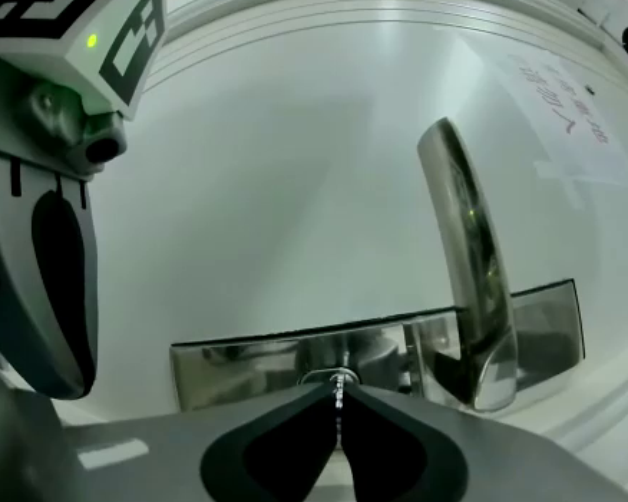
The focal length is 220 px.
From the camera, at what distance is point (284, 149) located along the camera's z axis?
19.0cm

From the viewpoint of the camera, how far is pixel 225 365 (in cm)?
13.8

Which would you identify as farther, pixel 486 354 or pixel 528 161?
pixel 528 161

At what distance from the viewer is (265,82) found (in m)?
0.233

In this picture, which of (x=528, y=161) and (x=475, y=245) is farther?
(x=528, y=161)

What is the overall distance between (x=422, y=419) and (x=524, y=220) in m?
0.175

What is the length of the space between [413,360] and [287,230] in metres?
0.126

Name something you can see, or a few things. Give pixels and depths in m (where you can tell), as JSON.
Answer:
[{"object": "long lock plate", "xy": [267, 360], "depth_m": 0.131}, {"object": "small key", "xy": [339, 395]}, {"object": "handle", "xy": [469, 267], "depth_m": 0.070}]

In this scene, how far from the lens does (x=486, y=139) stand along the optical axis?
0.508 feet

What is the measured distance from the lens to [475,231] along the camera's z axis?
0.068m

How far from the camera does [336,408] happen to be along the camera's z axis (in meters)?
0.088

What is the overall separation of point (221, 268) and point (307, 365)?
0.328 ft

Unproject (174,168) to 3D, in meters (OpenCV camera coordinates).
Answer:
(-0.153, -0.091, 0.219)

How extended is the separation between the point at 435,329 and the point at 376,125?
0.176m

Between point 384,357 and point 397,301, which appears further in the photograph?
point 397,301

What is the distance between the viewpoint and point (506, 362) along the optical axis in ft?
0.179

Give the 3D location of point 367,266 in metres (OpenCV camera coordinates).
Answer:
(0.037, 0.010, 0.146)

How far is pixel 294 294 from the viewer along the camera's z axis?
0.495 feet
